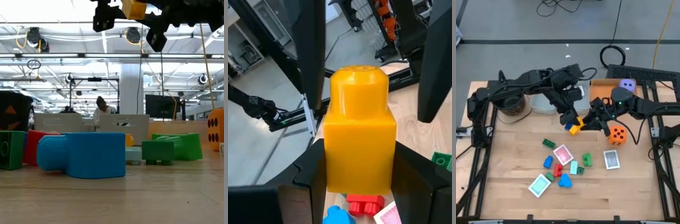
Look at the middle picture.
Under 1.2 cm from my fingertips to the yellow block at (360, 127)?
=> no
